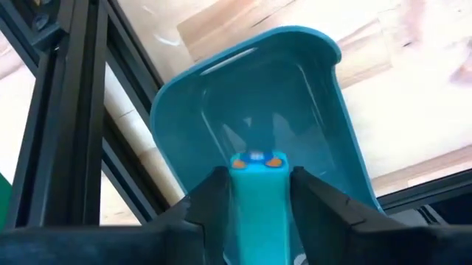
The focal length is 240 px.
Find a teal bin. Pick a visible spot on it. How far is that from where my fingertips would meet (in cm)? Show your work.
Where the fingertips would meet: pixel (260, 176), depth ≈ 11.0 cm
Teal bin: pixel (254, 100), depth ≈ 17.6 cm
Forward = object depth − fingertip depth = 17.6 − 11.0 = 6.6 cm
Right of the fingertips ≈ 0.2 cm
Down from the fingertips ≈ -4.4 cm
Total distance = √(forward² + right² + down²) = √(6.6² + 0.2² + (-4.4)²) = 7.9 cm
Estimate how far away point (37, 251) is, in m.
0.036
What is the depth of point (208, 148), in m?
0.178
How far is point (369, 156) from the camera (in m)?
0.187
